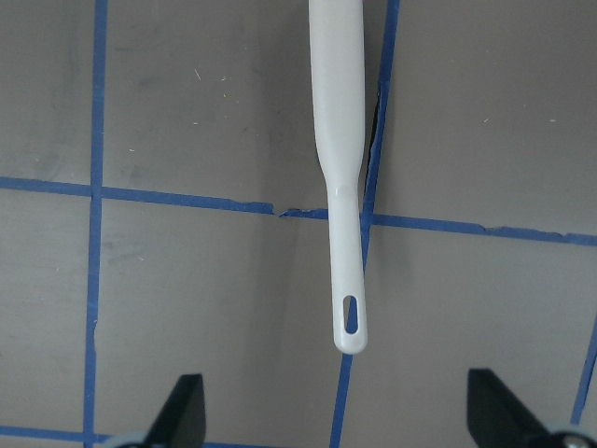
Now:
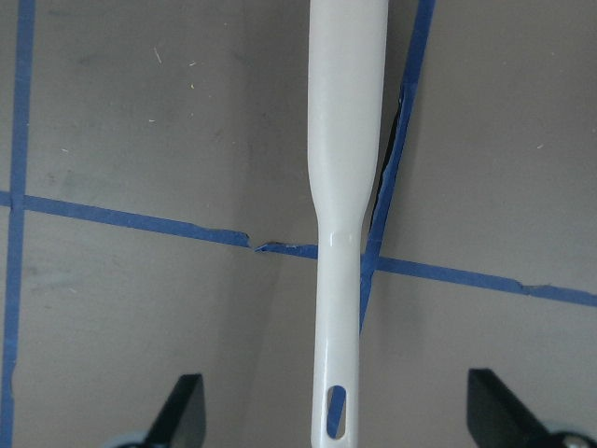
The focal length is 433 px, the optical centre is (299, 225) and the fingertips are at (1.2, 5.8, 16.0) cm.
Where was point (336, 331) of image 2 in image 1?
[345, 258]
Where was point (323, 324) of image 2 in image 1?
[335, 253]
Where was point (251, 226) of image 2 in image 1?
[274, 197]
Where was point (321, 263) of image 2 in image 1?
[330, 211]
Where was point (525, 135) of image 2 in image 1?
[474, 113]
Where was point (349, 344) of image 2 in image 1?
[356, 267]
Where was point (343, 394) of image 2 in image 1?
[354, 302]
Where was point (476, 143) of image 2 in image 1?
[437, 122]
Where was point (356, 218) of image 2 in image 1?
[354, 175]
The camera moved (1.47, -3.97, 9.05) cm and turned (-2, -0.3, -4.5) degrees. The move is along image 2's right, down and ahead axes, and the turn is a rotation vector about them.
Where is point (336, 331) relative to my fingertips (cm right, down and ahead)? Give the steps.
In image 1: (345, 258)
Lens distortion: small
With the camera's turn undone = (345, 258) rotated by (2, 0.3, 4.5) degrees = (345, 246)
Parallax in y = 246 − 331 = -85 px
Pixels from centre = 246 − 225 = 21 px
Depth = (focal length × move down − pixels from centre × move ahead) ÷ parallax = (433 × (-3.97) − 21 × 9.05) ÷ (-85) = (-1719.01 − 190.05) ÷ (-85) = -1909.06 ÷ (-85) = 22.5 cm
Right of the camera = (x − centre x) × depth ÷ focal length = (336 − 299) × 22.5 ÷ 433 = 1.9 cm
Down from the camera = (y − centre y) × depth ÷ focal length = (331 − 225) × 22.5 ÷ 433 = 5.5 cm
Offset = (right, down, depth) − fingertips = (1.9, 5.5, 22.5) − (1.2, 5.8, 16.0) = (0.7, -0.3, 6.5) cm
Between the fingers? no
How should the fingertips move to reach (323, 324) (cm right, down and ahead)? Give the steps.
In image 1: (335, 253)
Lens distortion: small
With the camera's turn undone = (335, 253) rotated by (2, 0.3, 4.5) degrees = (336, 241)
Parallax in y = 241 − 324 = -83 px
Pixels from centre = 241 − 225 = 16 px
Depth = (focal length × move down − pixels from centre × move ahead) ÷ parallax = (433 × (-3.97) − 16 × 9.05) ÷ (-83) = (-1719.01 − 144.8) ÷ (-83) = -1863.81 ÷ (-83) = 22.5 cm
Right of the camera = (x − centre x) × depth ÷ focal length = (323 − 299) × 22.5 ÷ 433 = 1.2 cm
Down from the camera = (y − centre y) × depth ÷ focal length = (324 − 225) × 22.5 ÷ 433 = 5.1 cm
Offset = (right, down, depth) − fingertips = (1.2, 5.1, 22.5) − (1.2, 5.8, 16.0) = (0.0, -0.7, 6.5) cm
Between the fingers? no
